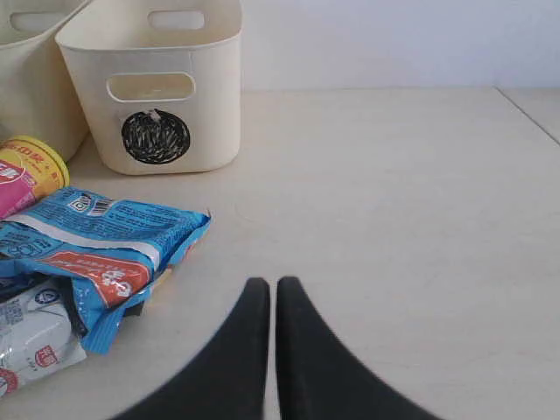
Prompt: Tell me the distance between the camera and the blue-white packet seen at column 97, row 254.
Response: ~12.1 inches

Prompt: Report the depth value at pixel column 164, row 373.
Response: ~11.1 inches

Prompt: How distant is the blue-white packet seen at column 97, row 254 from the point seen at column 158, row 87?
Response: ~15.0 inches

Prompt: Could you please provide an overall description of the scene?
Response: A pale tabletop holds two cream-coloured bins at the back left and a pile of packaged goods at the left edge. The rest of the table is largely empty. Two dark gripper fingers extend into view from the bottom.

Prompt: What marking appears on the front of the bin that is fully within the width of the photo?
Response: It bears a black, scribbled round patch beneath its handle opening.

